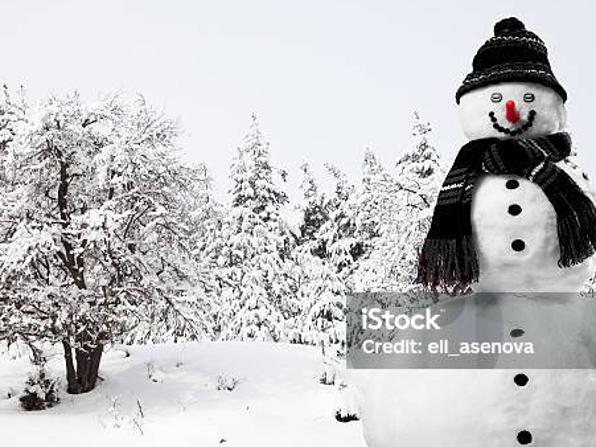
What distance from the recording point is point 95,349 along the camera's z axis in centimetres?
1177

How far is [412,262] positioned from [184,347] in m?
6.06

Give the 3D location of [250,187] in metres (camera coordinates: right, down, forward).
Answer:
(-1.86, -1.42, 24.13)

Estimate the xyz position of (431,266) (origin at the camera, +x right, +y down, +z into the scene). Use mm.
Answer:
(691, 224, 3232)

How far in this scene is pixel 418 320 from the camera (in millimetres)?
3282

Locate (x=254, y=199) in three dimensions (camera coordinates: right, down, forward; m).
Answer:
(-1.72, -0.96, 24.30)

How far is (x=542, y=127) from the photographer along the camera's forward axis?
3321mm

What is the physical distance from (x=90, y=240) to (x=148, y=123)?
3.36 m

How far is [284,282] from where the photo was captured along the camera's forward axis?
77.8ft

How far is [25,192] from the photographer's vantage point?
1163 centimetres

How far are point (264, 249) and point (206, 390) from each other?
39.9 feet

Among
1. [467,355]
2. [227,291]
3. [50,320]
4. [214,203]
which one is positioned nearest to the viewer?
[467,355]

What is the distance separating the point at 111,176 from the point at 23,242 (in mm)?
2150

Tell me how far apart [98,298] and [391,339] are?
8.70 meters

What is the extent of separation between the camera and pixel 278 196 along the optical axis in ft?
81.5

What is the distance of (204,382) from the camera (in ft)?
41.0

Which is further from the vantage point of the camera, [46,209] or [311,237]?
[311,237]

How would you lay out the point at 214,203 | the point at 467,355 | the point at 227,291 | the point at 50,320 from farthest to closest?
the point at 227,291 → the point at 214,203 → the point at 50,320 → the point at 467,355

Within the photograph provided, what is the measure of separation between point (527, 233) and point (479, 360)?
2.14ft

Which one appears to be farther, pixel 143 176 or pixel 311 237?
pixel 311 237

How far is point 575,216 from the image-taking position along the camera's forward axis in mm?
3010

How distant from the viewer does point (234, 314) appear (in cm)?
2298

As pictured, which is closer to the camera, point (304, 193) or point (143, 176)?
point (143, 176)
